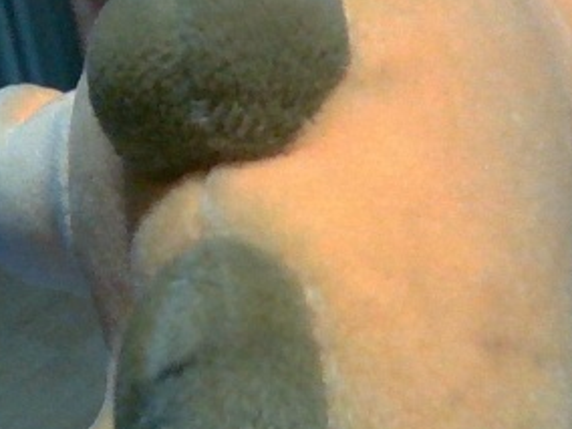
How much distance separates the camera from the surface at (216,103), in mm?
69 mm.
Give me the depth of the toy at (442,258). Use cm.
7 cm.
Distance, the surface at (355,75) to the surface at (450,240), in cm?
2 cm.
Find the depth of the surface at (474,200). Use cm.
8 cm.
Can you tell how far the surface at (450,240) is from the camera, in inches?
3 in.
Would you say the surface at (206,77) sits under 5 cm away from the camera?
No.
